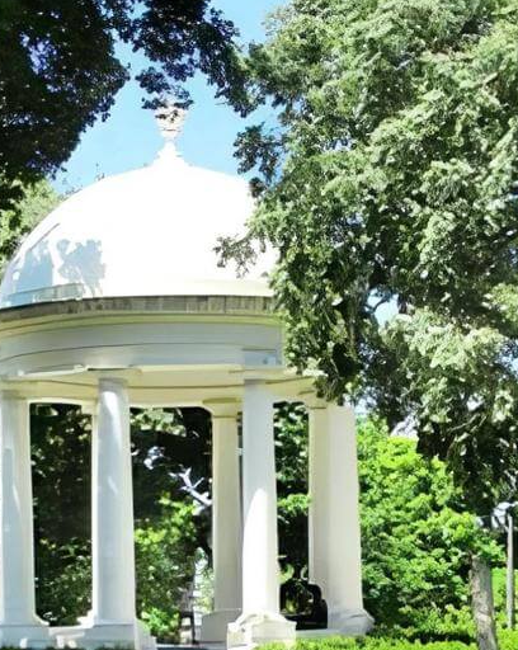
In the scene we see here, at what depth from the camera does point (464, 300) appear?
21.3 metres

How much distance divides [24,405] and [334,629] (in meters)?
8.87

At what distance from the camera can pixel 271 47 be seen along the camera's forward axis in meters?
24.0

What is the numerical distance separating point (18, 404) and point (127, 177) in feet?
20.6

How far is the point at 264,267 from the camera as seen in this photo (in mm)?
38138

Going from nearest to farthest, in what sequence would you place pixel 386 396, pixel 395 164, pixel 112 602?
pixel 395 164 < pixel 386 396 < pixel 112 602

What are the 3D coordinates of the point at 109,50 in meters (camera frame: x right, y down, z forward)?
(-2.20, -4.05, 25.04)

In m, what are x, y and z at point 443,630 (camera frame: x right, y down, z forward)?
(4.25, 7.03, 39.04)

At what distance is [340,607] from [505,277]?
1972 centimetres

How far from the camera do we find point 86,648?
3599cm

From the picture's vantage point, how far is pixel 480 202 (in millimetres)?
19568

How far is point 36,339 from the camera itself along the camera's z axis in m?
37.7

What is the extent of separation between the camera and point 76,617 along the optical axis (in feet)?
170

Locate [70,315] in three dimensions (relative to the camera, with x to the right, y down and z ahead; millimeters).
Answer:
(-4112, -208, 36915)

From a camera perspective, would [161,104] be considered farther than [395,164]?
Yes

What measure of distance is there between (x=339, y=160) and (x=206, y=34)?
15.4 ft

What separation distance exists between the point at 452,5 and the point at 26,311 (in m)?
18.5

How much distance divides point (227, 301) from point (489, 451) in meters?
13.9

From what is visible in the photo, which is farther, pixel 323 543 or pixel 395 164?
pixel 323 543

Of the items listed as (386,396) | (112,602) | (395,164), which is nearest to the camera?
(395,164)

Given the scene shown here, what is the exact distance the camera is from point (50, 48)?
81.1ft

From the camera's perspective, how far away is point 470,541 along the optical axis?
3277 cm

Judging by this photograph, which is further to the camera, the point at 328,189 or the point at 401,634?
the point at 401,634
